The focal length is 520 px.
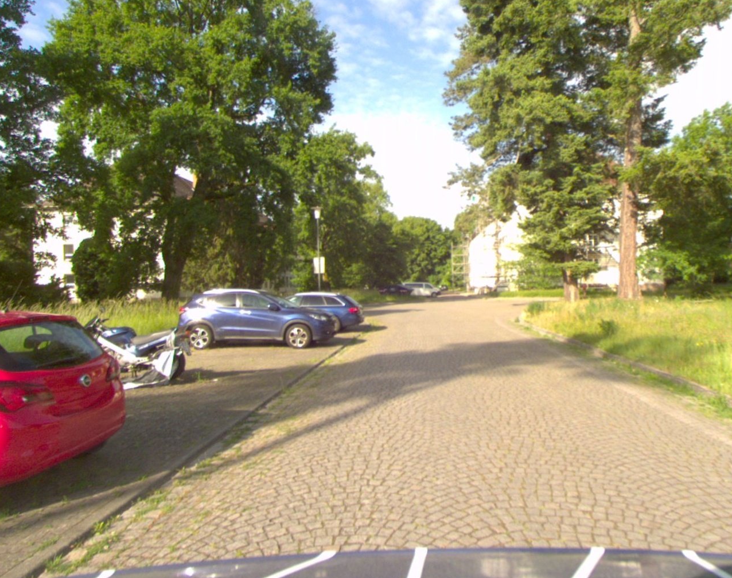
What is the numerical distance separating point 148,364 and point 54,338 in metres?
4.27

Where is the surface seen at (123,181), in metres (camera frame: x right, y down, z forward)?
(-15.45, -6.99, 36.03)

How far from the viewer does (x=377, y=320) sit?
83.1 ft

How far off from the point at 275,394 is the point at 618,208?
2592 cm

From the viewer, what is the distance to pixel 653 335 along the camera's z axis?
11.4 meters

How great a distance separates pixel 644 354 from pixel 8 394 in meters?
9.97

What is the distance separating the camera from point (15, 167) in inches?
963

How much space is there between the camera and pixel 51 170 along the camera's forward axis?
1004 inches

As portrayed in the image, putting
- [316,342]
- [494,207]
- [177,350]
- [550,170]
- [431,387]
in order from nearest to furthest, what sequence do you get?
[431,387], [177,350], [316,342], [550,170], [494,207]

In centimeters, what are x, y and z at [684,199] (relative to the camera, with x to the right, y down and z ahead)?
(1440, -399, 2190)

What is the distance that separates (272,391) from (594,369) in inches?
235

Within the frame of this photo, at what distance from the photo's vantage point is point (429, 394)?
772cm

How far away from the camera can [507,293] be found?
53392 millimetres

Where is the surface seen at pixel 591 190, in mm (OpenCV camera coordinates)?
(10661, -4622, 23293)

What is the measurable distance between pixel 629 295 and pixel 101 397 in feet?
79.4

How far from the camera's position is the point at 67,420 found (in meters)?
4.53

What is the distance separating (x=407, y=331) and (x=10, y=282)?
2592 cm

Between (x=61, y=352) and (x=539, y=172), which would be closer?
(x=61, y=352)

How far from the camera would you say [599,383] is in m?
8.41

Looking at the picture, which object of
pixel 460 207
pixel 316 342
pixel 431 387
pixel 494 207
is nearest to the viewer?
pixel 431 387

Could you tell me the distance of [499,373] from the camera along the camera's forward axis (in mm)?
9256

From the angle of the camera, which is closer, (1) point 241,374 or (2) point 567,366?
(2) point 567,366

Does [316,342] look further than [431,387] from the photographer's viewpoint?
Yes
